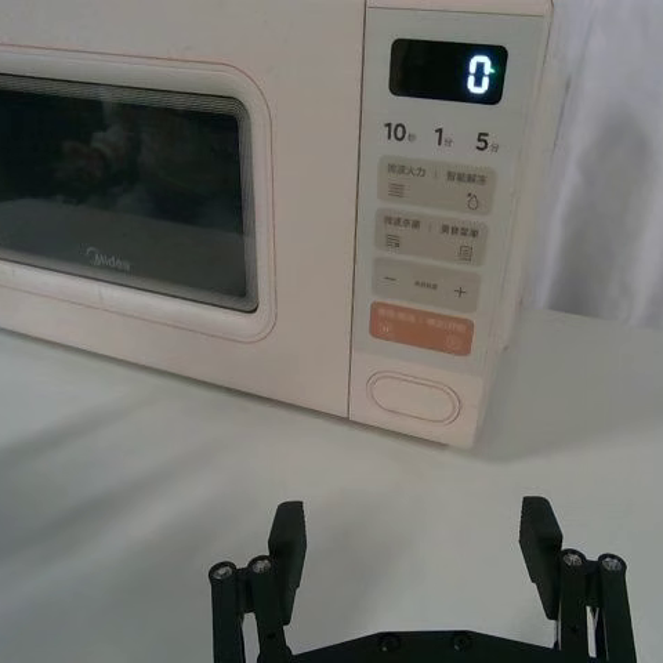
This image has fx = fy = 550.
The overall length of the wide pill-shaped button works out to 57 millimetres.
